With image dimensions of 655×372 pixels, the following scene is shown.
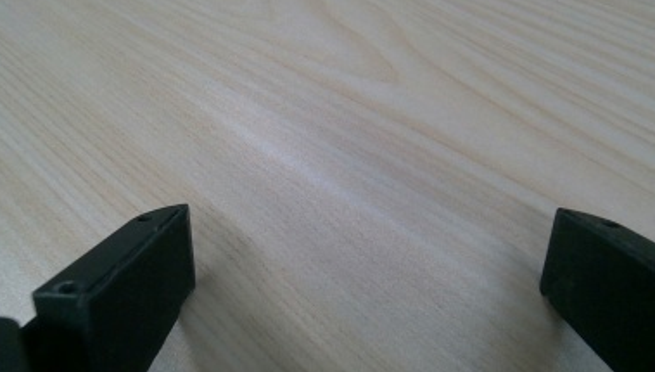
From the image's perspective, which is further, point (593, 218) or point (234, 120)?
point (234, 120)

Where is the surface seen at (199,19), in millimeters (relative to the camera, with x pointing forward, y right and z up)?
(147, -50, 65)

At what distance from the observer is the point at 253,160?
0.117 meters

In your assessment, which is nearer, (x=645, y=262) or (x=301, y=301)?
(x=645, y=262)

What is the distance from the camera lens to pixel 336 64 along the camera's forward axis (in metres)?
0.135

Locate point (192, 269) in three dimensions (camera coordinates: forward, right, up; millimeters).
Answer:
(91, -33, -20)

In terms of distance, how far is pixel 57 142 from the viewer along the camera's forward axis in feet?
0.393

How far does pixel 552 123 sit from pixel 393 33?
0.065 m

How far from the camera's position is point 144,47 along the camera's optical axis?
0.140 metres

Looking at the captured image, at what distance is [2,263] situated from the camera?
10.1 centimetres

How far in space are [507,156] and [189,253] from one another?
0.316ft

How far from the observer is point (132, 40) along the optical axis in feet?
0.465

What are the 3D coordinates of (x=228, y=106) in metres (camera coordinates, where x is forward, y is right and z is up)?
(0.126, -0.033, 0.027)

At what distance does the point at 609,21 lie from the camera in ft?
0.481

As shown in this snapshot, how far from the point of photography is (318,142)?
120 mm

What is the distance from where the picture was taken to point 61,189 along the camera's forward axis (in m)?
0.112

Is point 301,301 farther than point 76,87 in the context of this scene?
No

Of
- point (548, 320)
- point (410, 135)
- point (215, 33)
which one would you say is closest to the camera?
point (548, 320)

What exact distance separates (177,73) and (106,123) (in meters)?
0.029

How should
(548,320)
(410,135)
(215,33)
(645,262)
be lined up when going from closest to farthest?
(645,262)
(548,320)
(410,135)
(215,33)

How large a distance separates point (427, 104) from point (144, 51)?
0.104m

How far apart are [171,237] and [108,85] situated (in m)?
0.089

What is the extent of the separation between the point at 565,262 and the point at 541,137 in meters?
0.057
